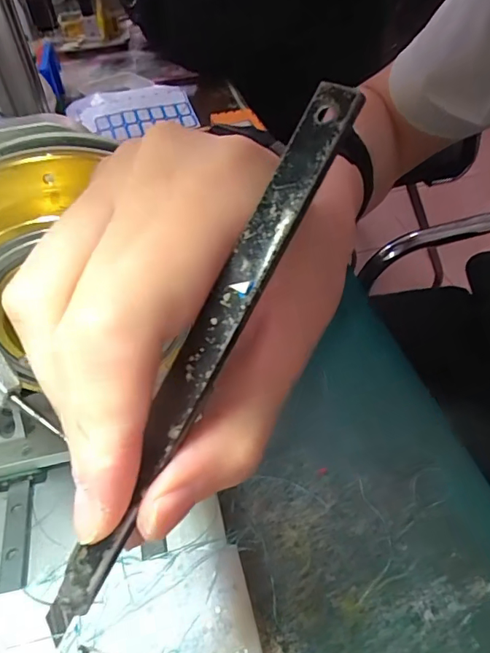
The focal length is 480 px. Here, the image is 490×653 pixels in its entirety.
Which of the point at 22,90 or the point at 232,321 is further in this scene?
the point at 22,90

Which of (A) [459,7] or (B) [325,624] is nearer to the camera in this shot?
(B) [325,624]

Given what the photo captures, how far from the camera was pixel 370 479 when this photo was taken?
0.30 meters

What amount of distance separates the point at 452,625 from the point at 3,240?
0.27 meters

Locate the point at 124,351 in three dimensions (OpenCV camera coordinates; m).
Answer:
(-0.024, 0.005, 0.097)

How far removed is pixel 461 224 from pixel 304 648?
0.46 metres

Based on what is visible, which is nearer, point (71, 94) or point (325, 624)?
point (325, 624)

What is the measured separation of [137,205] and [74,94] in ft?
2.48

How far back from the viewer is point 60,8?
0.91 metres

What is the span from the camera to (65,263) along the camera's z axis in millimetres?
124

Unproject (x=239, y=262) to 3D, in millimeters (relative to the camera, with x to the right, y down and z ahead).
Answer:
(-1, -15, 110)

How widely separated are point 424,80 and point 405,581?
308 millimetres

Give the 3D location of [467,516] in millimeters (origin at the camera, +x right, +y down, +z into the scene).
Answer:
(128, 110, 283)

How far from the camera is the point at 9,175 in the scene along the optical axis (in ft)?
0.57

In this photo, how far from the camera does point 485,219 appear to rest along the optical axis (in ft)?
1.79

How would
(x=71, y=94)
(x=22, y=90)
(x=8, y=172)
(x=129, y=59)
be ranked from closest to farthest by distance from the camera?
(x=8, y=172) < (x=22, y=90) < (x=71, y=94) < (x=129, y=59)

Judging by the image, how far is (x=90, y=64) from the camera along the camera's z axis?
2.805 feet

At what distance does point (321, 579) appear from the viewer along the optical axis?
26.2 centimetres

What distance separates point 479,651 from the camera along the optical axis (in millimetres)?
237

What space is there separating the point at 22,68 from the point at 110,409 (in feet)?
0.85

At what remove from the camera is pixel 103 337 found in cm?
9.6

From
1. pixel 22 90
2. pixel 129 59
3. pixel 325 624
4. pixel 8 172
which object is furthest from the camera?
pixel 129 59

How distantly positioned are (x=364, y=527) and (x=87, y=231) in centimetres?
23.5
